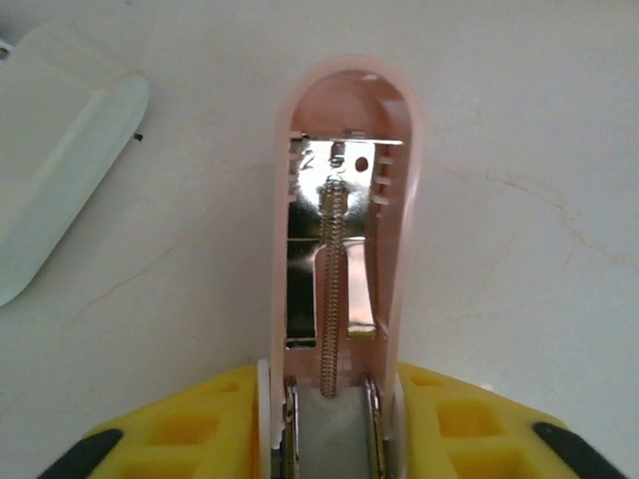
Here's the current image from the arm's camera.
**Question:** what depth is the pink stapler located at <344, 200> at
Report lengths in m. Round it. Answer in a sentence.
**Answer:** The estimated depth of the pink stapler located at <344, 200> from the camera is 0.07 m.

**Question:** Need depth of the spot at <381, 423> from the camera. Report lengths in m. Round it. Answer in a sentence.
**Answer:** From the viewpoint of this photo, the spot at <381, 423> is 0.08 m away.

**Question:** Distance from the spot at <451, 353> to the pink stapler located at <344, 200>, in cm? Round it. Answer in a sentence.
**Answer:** As the crow flies, the pink stapler located at <344, 200> to the spot at <451, 353> is 6 cm.

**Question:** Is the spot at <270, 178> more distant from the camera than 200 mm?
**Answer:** No

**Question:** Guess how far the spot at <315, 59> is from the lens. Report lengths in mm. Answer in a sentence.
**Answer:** From the viewpoint of this photo, the spot at <315, 59> is 100 mm away.

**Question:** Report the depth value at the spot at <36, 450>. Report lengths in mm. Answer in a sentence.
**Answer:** Seen from the camera, the spot at <36, 450> lies at a depth of 86 mm.

